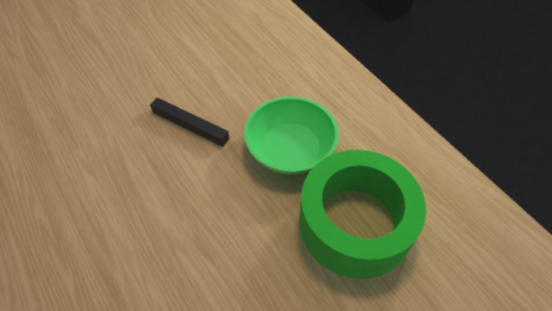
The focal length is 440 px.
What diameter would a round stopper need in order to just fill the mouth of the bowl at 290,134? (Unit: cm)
About 9 cm
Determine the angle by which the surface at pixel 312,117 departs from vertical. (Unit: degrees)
About 34°
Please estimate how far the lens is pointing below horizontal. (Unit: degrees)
About 55°
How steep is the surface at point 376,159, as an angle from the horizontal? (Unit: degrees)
About 0°
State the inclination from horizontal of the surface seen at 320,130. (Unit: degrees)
About 52°
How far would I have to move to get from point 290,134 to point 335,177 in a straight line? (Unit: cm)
About 9 cm
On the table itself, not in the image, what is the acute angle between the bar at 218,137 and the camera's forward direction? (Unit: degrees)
About 60°
